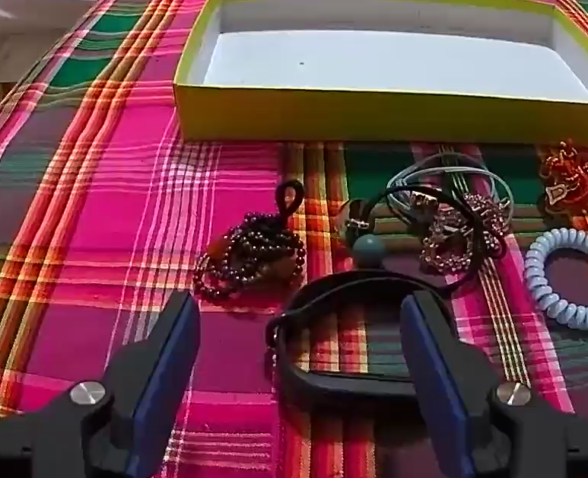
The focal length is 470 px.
> Depth reading at the spot at pixel (202, 103)?
roughly 22.2 cm
> Depth reading at the empty yellow-green box at (412, 115)?
roughly 22.4 cm
> Depth reading at the red-gold ornament at (576, 180)?
roughly 18.9 cm
> Depth reading at the plaid cloth at (77, 267)?
roughly 18.8 cm
> Depth reading at the spot at pixel (387, 463)?
roughly 13.9 cm
> Depth reading at the spot at pixel (567, 307)?
roughly 16.6 cm
